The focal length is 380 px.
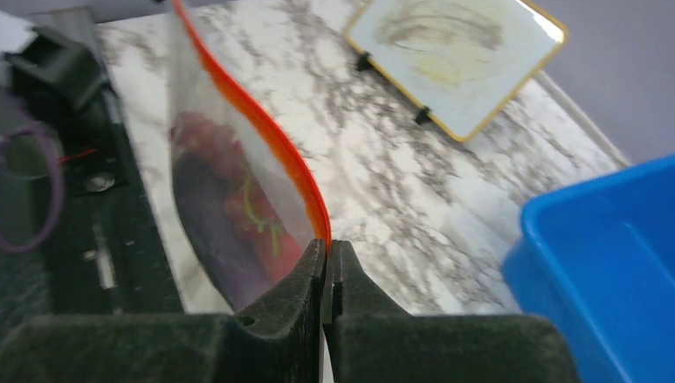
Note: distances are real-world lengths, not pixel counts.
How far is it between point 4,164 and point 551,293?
683mm

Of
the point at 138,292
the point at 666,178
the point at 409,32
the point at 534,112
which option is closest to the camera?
the point at 138,292

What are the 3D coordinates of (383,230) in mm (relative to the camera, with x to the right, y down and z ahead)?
(63, 53, 513)

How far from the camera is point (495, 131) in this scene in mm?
631

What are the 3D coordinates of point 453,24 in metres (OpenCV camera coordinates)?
(0.180, -0.258, 0.584)

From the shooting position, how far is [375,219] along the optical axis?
1.702 ft

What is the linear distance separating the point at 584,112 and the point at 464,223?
37.4 cm

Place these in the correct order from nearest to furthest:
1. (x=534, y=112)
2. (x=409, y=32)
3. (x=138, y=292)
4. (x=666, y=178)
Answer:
1. (x=138, y=292)
2. (x=666, y=178)
3. (x=409, y=32)
4. (x=534, y=112)

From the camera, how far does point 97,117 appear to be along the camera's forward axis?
0.497m

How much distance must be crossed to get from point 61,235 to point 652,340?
751mm

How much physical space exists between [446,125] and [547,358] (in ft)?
1.916

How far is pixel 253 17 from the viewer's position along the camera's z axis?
0.712 meters

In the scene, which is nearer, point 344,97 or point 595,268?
point 595,268

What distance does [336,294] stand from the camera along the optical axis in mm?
90

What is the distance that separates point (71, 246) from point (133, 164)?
127mm

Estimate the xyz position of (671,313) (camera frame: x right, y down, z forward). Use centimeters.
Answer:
(45.2, 16.5, 49.0)

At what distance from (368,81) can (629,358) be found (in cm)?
54.5

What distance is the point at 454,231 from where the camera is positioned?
0.523m

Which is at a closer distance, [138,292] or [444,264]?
[138,292]

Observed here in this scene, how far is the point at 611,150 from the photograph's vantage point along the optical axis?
644mm

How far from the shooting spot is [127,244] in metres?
0.463

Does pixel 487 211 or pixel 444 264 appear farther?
pixel 487 211

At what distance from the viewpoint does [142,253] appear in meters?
0.460
